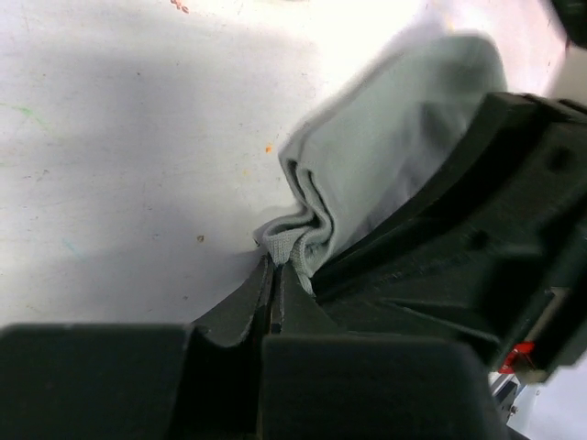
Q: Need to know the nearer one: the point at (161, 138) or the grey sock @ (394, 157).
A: The point at (161, 138)
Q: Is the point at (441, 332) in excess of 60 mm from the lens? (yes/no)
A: Yes
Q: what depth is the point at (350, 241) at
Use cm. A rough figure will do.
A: 17 cm
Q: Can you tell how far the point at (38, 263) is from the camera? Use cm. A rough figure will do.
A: 10 cm
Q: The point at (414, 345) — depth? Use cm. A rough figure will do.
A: 3 cm
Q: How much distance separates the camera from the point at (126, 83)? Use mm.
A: 103 mm
